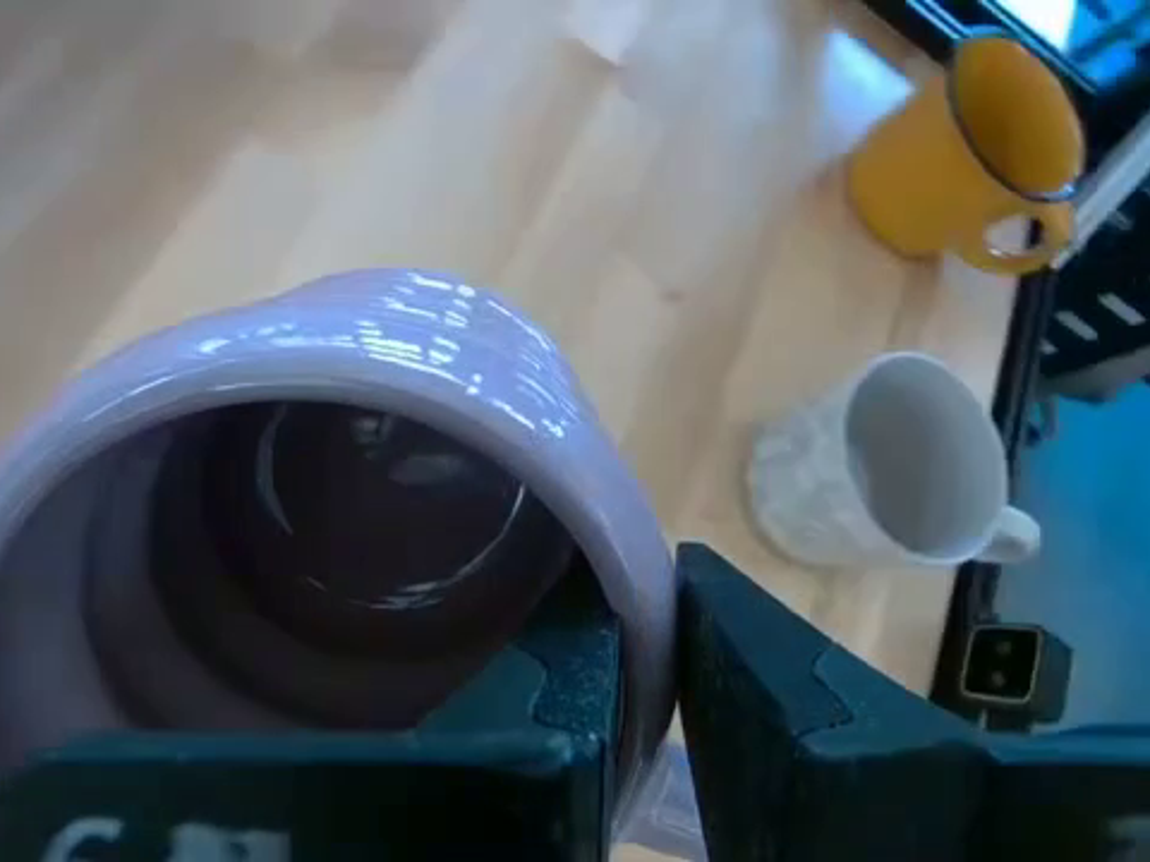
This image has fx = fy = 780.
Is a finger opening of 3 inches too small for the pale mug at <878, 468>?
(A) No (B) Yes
B
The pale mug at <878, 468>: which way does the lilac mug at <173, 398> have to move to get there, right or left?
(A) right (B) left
A
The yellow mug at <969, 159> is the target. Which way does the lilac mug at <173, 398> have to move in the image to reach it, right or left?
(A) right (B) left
A
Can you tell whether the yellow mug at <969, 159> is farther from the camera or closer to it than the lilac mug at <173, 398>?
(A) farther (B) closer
A
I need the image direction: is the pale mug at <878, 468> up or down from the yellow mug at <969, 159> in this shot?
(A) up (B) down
B
